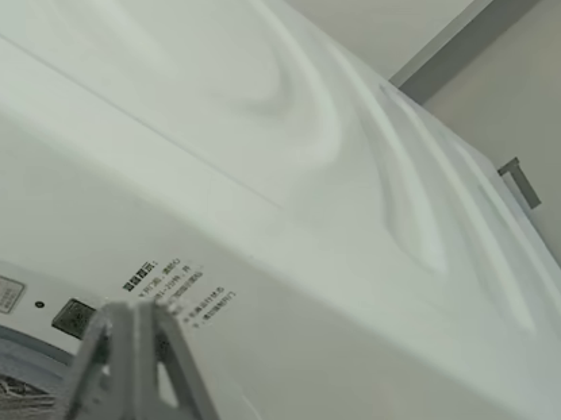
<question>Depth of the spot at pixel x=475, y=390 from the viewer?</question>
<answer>0.328 metres</answer>
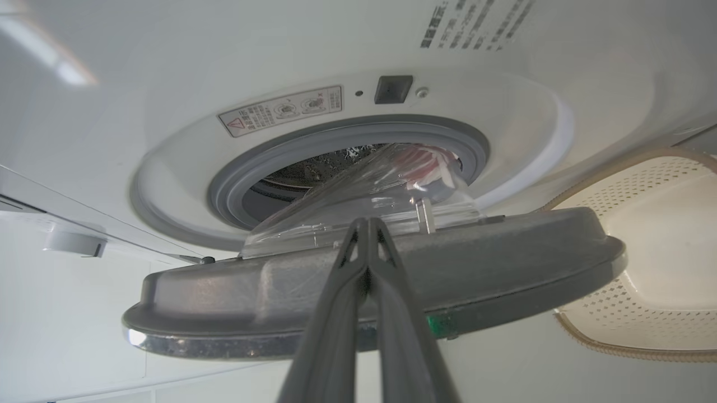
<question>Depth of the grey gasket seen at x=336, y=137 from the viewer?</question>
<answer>0.183 metres</answer>
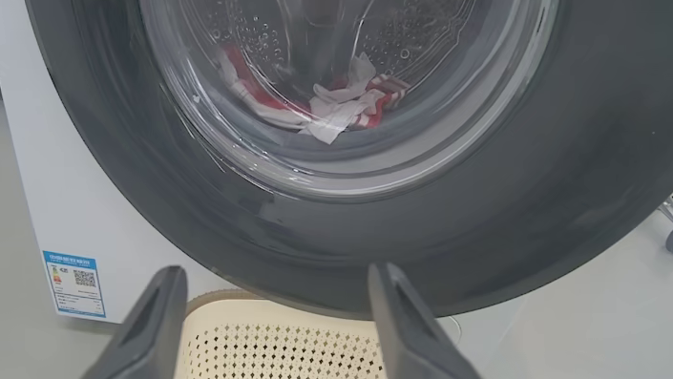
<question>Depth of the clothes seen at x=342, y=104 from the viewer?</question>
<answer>0.448 metres</answer>
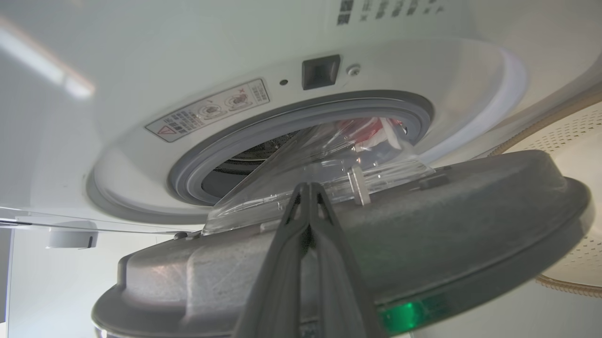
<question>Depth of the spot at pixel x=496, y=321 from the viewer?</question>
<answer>0.522 metres</answer>
